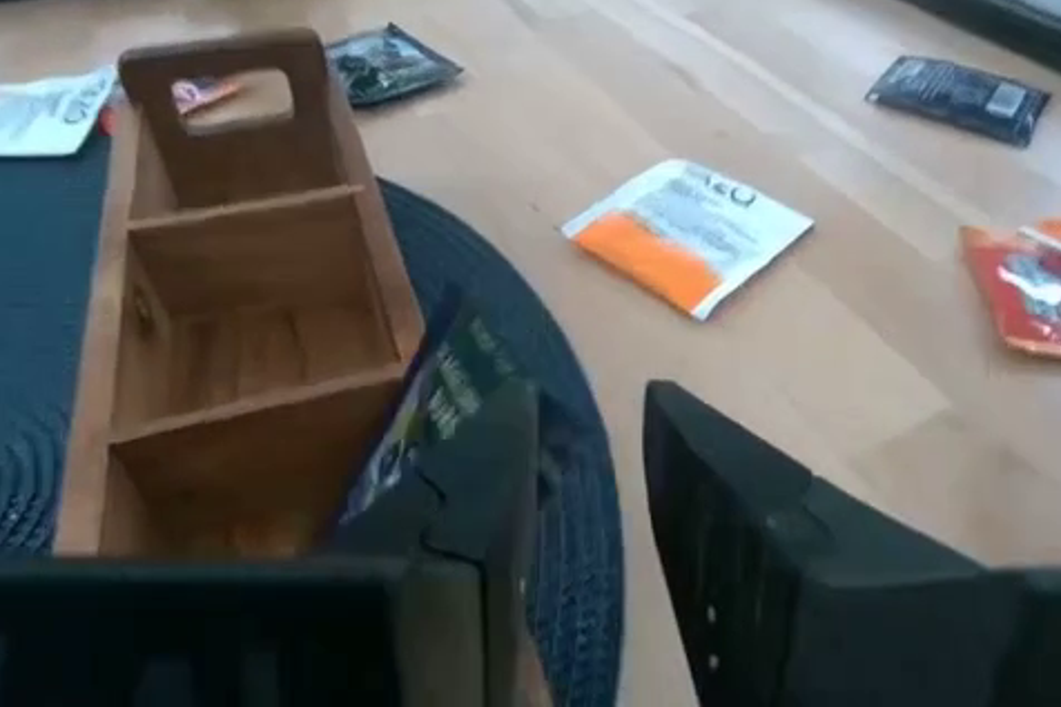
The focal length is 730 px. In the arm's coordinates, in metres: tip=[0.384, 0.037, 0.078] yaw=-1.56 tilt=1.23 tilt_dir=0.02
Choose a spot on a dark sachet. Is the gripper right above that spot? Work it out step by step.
Dark sachet: pixel (984, 103)
Spot straight below the gripper: (581, 666)
Offset right in the picture ≈ 0.214 m
Offset up in the picture ≈ 0.263 m
Picture right, in the arm's axes = (cos(yaw), sin(yaw)) = (cos(-1.56), sin(-1.56)) = (0.011, -1.000)
Picture up, in the arm's axes = (-sin(yaw), cos(yaw)) = (1.000, 0.011)
Move = offset right · picture right + offset up · picture up = 0.214 · (0.011, -1.000) + 0.263 · (1.000, 0.011) = (0.265, -0.211) m
Goal = tip + move = (0.384, 0.037) + (0.265, -0.211) = (0.649, -0.174) m
Distance to move = √(0.265² + (-0.211)²) = 0.339 m
Lined up (within 0.02 m)? 0.339 ≥ 0.02, so no
